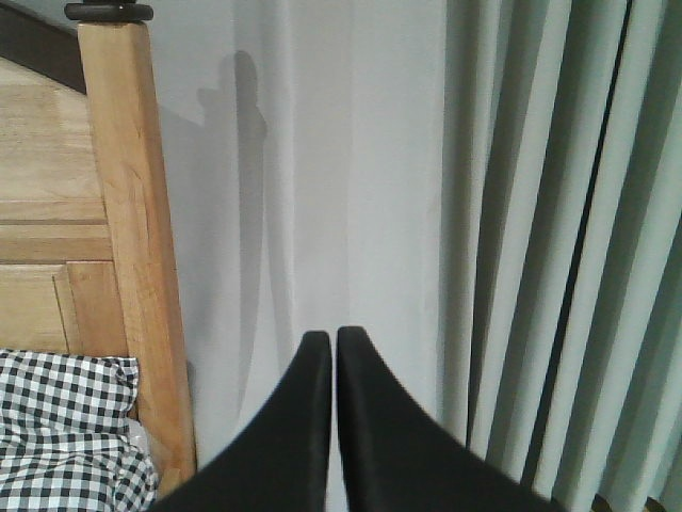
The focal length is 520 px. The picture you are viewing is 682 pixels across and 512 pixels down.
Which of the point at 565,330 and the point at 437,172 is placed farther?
the point at 565,330

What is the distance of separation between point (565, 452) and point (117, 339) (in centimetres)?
93.3

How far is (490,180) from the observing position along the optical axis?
898mm

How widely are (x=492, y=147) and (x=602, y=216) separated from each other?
20.7cm

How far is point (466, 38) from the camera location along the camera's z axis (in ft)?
2.632

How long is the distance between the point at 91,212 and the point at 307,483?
2.260 ft

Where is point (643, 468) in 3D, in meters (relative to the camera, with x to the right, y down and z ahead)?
(0.631, 0.475, 1.069)

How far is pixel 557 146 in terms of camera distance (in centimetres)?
88.3

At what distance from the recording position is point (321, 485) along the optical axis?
2.66 inches

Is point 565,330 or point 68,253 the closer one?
point 68,253

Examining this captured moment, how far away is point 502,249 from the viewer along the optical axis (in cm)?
89.4

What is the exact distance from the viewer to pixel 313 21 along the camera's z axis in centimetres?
70.6

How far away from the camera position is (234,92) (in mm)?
764

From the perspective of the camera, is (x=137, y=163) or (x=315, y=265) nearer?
(x=137, y=163)

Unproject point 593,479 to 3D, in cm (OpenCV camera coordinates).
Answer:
(54.5, 51.0, 110.2)

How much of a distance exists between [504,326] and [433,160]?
0.372m

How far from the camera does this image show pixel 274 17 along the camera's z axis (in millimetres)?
702
